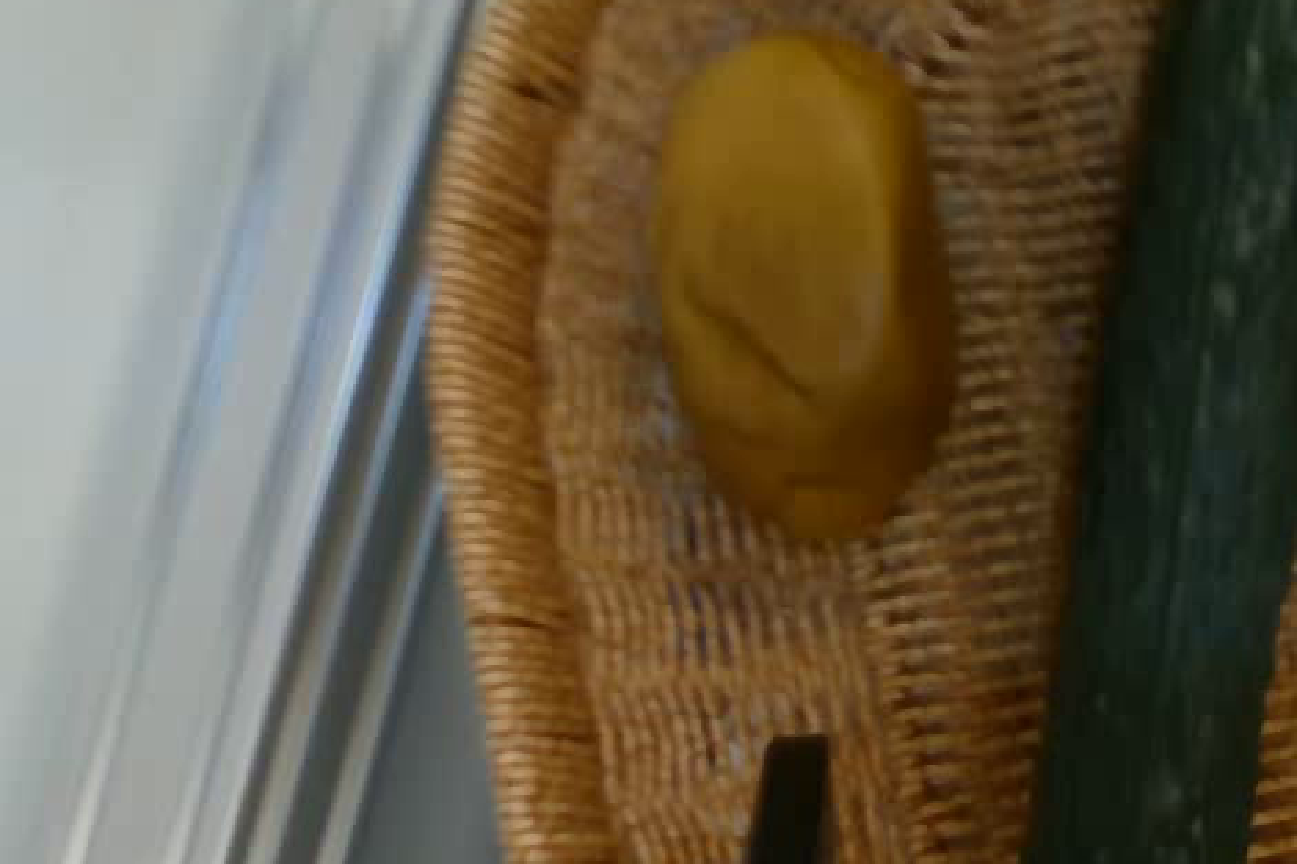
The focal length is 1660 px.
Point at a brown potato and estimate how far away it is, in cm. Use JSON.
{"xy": [804, 277], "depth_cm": 28.5}
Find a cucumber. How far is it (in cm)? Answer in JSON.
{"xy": [1215, 443], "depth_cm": 26.9}
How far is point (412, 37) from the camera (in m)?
0.426
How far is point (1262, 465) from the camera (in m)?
0.270
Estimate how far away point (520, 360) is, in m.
0.300
